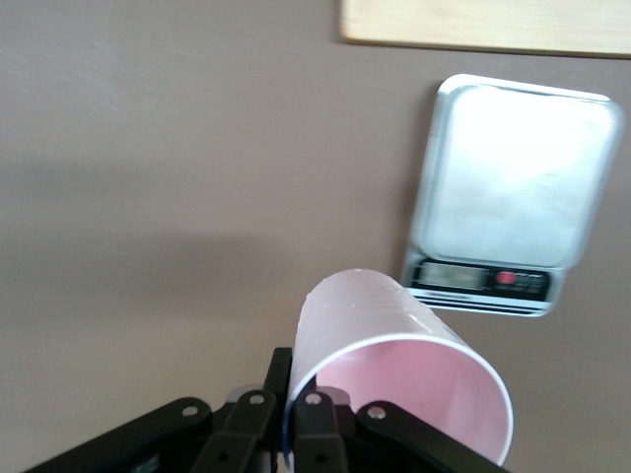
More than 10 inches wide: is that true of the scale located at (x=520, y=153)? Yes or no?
no
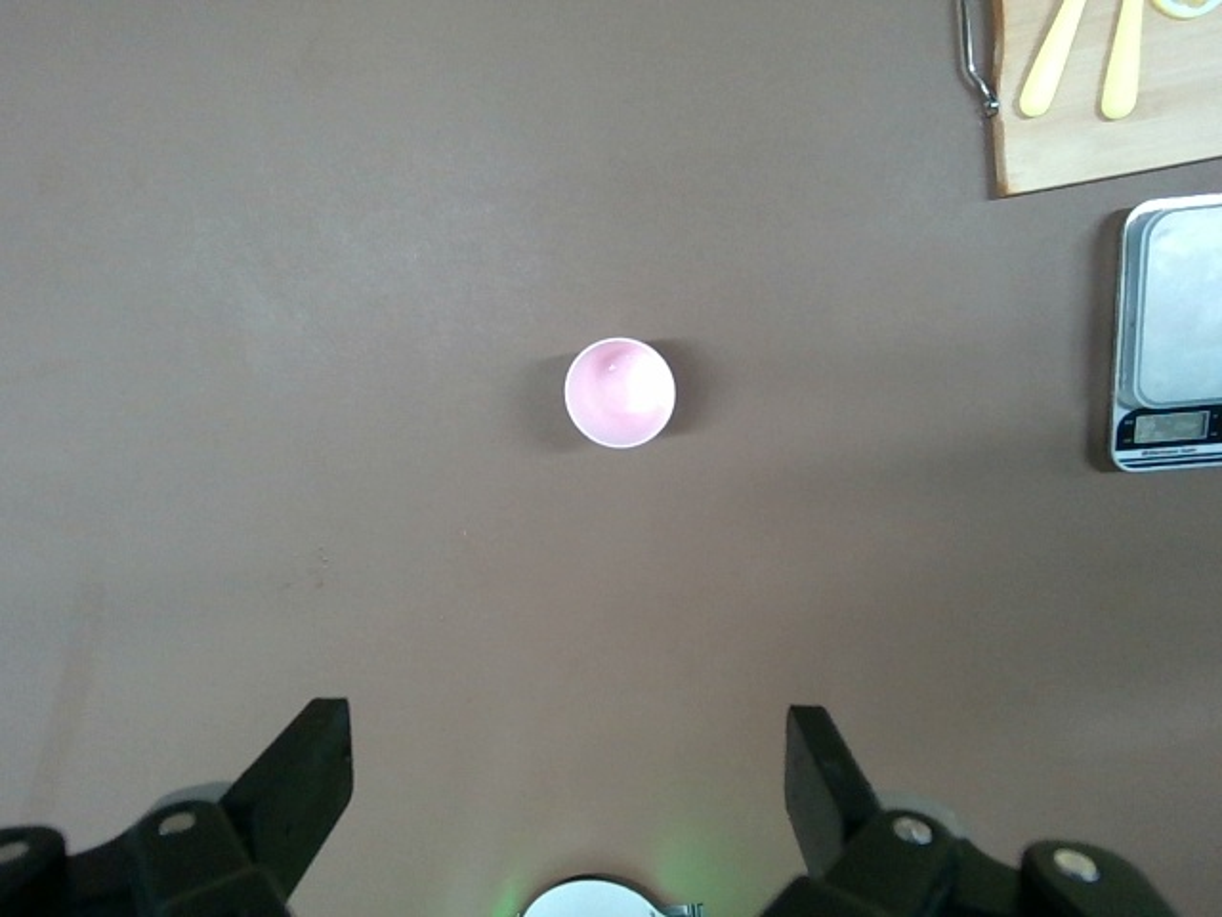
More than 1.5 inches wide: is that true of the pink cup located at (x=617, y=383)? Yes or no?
yes
